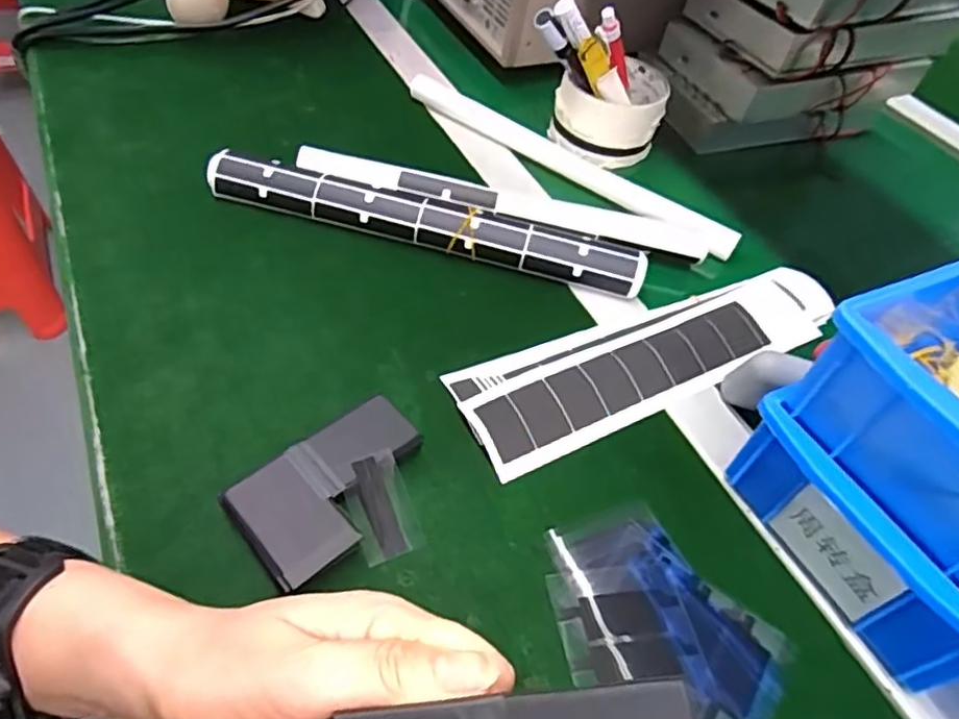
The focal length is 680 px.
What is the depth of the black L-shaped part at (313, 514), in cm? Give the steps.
Edges: (250, 548), (418, 433)
Physical span ≈ 9.9 cm
Span in the image = √((418 − 250)² + (548 − 433)²) = 204 px
Depth = focal length × physical span / span in the image = 680 × 9.9 / 204 = 33.0 cm
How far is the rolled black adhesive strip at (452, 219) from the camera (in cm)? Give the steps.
Edges: (207, 170), (646, 277)
Physical span ≈ 30.6 cm
Span in the image = √((646 − 207)² + (277 − 170)²) = 452 px
Depth = focal length × physical span / span in the image = 680 × 30.6 / 452 = 46.0 cm
